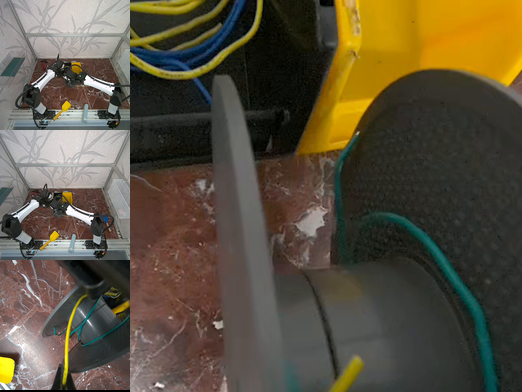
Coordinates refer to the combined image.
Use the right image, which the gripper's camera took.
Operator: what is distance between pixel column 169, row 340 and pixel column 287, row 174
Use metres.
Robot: 0.108
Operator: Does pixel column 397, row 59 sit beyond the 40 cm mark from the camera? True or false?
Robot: false
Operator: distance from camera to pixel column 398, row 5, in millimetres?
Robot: 293
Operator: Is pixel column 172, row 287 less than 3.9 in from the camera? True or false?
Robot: false
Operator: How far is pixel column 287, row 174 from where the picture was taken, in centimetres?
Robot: 25.9
